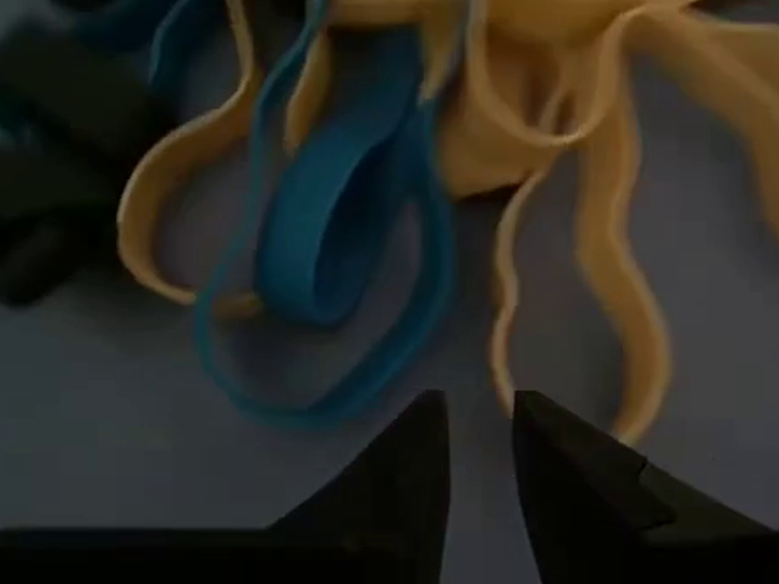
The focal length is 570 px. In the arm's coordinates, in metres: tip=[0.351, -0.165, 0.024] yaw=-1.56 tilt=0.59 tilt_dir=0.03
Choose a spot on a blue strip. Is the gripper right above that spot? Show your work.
Blue strip: at (361, 173)
Where the gripper would land: (474, 422)
Gap right in the image: about -0.027 m
Gap up in the image: about 0.057 m
Image right, in the arm's axes = (cos(yaw), sin(yaw)) = (cos(-1.56), sin(-1.56)) = (0.011, -1.000)
Image up, in the arm's axes = (-sin(yaw), cos(yaw)) = (1.000, 0.011)
Move = gap right * image right + gap up * image up = -0.027 * (0.011, -1.000) + 0.057 * (1.000, 0.011) = (0.057, 0.028) m
Goal = tip + move = (0.351, -0.165) + (0.057, 0.028) = (0.408, -0.137) m
Distance to move = sqrt(0.057^2 + 0.028^2) = 0.064 m
Lined up (within 0.02 m)? 0.064 >= 0.02, so no
